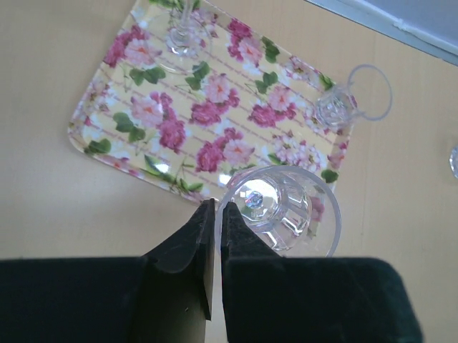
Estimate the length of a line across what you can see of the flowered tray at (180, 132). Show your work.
Actual size ≈ 29.7 cm
Edges: (104, 57), (338, 173)
Apparent size = √((338 − 104)² + (173 − 57)²) = 261 px
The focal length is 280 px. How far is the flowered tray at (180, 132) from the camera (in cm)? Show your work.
Distance = focal length × actual size ÷ apparent size = 280 × 29.7 ÷ 261 = 31.9 cm
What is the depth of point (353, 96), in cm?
39.0
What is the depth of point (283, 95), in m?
0.350
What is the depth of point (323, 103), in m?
0.369
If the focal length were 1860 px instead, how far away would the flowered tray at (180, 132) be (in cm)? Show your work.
Distance = focal length × actual size ÷ apparent size = 1860 × 29.7 ÷ 261 = 211.7 cm
